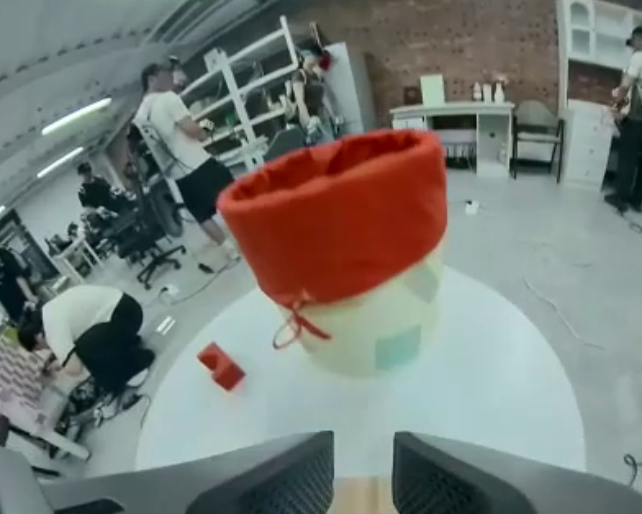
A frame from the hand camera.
How far back from the lens is the surface at column 243, row 115 in cm?
287 cm
What's the distance to the surface at column 497, row 161 from the camera position in cm?
210 cm
Quick one: depth of the surface at column 194, row 167 in cm?
158 cm
Need depth of the surface at column 235, row 125 from the camera. Use cm.
315 cm
